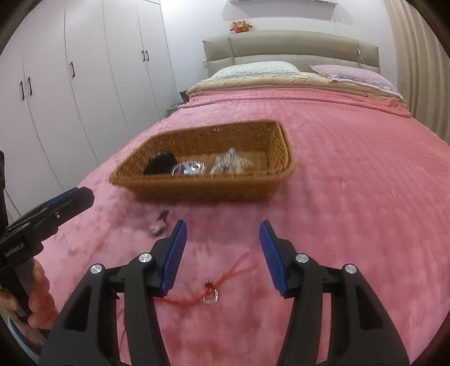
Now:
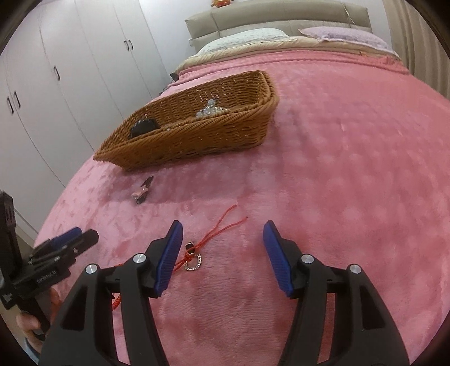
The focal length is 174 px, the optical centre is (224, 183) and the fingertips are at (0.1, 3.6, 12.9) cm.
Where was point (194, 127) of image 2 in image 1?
[216, 182]
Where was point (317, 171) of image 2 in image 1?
[317, 229]
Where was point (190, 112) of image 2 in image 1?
[205, 149]
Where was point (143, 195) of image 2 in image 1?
[161, 230]
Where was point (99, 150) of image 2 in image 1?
[115, 173]
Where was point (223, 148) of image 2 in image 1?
[238, 197]
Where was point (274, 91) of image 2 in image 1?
[291, 154]
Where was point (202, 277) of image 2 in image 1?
[219, 309]
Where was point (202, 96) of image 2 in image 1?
[219, 135]
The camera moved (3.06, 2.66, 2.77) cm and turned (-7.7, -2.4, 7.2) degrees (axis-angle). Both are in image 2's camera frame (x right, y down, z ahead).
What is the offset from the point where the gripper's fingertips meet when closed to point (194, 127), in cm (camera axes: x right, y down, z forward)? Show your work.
Match in image 1: (216, 182)
Lens distortion: small
With the camera's turn undone = (216, 182) rotated by (7.7, 2.4, -7.2) degrees = (222, 159)
Parallax in y = 159 − 127 = 32 px
Pixels from centre = 159 − 183 = -24 px
Depth = (focal length × move down − pixels from centre × move ahead) ÷ parallax = (174 × 2.66 − (-24) × 2.77) ÷ 32 = (462.84 − (-66.48)) ÷ 32 = 529.32 ÷ 32 = 16.5 cm
Right of the camera ≈ -3.0 cm
Down from the camera ≈ -5.6 cm
From the fingertips = (right, down, depth) − fingertips = (-3.0, -5.6, 16.5) − (0.1, 3.6, 12.9) = (-3.1, -9.2, 3.6) cm
Between the fingers? no
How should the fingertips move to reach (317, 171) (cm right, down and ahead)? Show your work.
Match in image 1: (317, 229)
Lens distortion: too large to triangulate
Depth by eye ≈ 15.2 cm
Right of the camera ≈ 9.1 cm
Down from the camera ≈ -1.1 cm
From the fingertips = (right, down, depth) − fingertips = (9.1, -1.1, 15.2) − (0.1, 3.6, 12.9) = (9.0, -4.7, 2.3) cm
Between the fingers? no
